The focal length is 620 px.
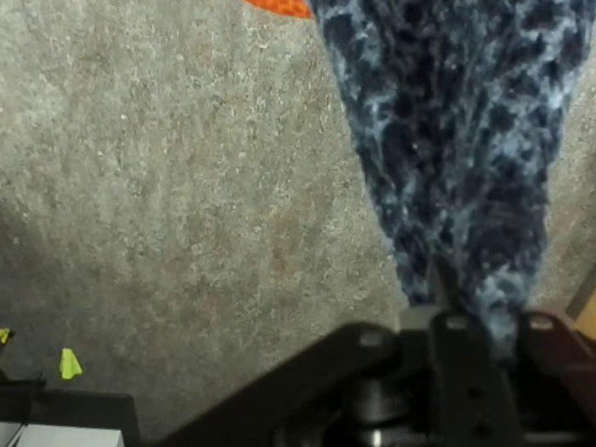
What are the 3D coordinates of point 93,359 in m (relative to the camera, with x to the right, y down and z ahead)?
(-0.811, 0.542, 2.534)

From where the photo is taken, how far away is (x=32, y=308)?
2.321 meters

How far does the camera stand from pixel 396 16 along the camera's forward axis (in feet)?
0.499

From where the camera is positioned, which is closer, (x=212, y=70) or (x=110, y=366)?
(x=212, y=70)

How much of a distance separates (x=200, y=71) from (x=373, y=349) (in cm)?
154.5

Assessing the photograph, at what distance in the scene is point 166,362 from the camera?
8.277 ft

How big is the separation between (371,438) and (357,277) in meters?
1.974

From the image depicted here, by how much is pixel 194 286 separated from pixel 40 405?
1.026m

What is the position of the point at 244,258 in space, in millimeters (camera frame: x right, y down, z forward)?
(-173, 115, 2060)

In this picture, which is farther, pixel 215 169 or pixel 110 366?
pixel 110 366

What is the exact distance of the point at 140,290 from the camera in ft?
7.268

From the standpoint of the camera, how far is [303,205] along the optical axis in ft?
6.167

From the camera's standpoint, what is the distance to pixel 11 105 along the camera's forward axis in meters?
1.697

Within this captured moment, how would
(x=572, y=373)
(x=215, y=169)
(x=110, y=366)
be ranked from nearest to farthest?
1. (x=572, y=373)
2. (x=215, y=169)
3. (x=110, y=366)

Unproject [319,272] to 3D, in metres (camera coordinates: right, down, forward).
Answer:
(0.075, 0.166, 2.078)

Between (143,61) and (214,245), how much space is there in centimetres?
66.4

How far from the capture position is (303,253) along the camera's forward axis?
6.627 feet

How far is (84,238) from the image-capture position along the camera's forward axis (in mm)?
2046

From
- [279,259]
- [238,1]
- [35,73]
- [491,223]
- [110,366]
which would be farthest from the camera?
[110,366]

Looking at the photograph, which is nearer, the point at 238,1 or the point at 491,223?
the point at 491,223

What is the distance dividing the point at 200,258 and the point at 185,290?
0.610 ft

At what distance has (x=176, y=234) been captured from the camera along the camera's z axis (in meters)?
2.007

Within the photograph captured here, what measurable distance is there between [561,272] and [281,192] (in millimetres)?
956
